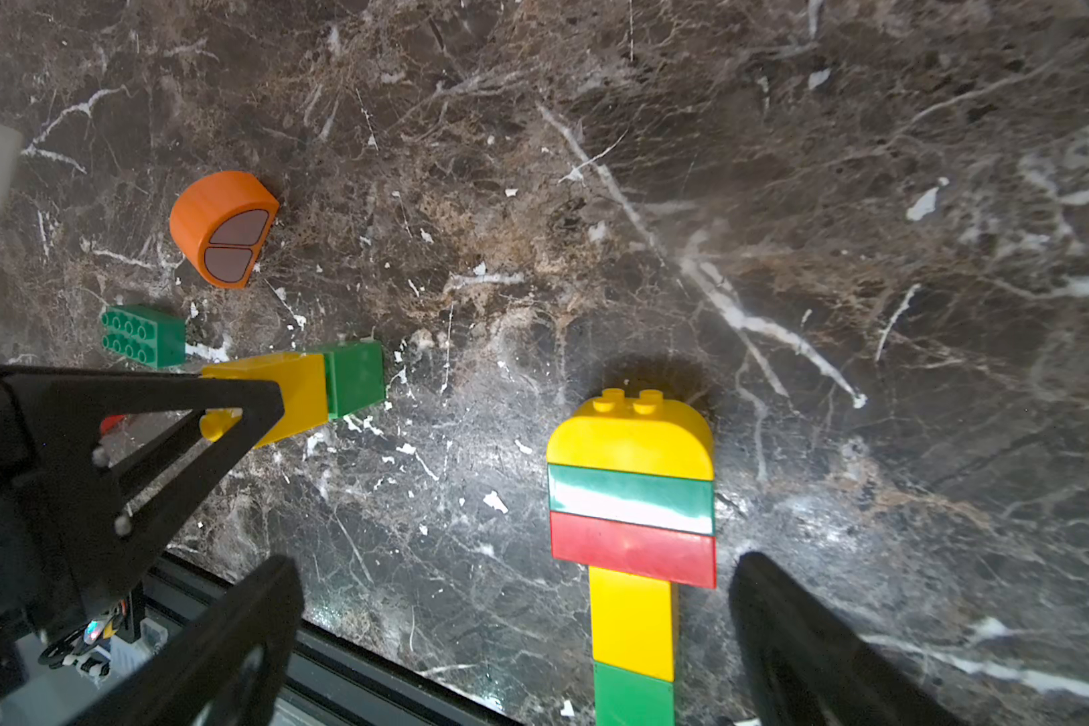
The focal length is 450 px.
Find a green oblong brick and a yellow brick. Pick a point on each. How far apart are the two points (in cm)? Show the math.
Green oblong brick: at (654, 501), depth ≈ 16.9 cm
Yellow brick: at (631, 601), depth ≈ 17.7 cm
Difference across the image ≈ 4.0 cm
Depth difference = 17.7 - 16.9 = 0.8 cm
Distance = sqrt(difference across the image^2 + depth difference^2) = sqrt(4.0^2 + 0.8^2) = 4.1 cm
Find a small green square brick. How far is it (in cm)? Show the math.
Position in the image: (631, 696)
Edge pixels: (595, 694), (673, 694)
Apparent span = 673 - 595 = 78 px
Physical span ≈ 3.2 cm
Distance from the camera = focal length * physical span / apparent span = 450 * 3.2 / 78 = 18.5 cm
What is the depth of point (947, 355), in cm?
15.5
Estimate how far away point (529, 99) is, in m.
0.208
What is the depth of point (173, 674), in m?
0.064
